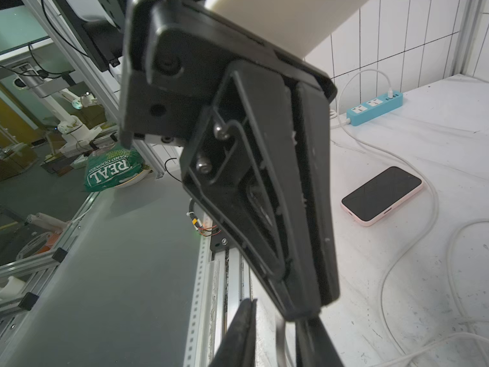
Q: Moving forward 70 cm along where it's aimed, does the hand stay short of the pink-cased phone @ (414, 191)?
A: no
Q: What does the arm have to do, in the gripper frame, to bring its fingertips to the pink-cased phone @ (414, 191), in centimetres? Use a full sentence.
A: The gripper should go 25.6 cm right, 10.6 cm down and 30.2 cm forward.
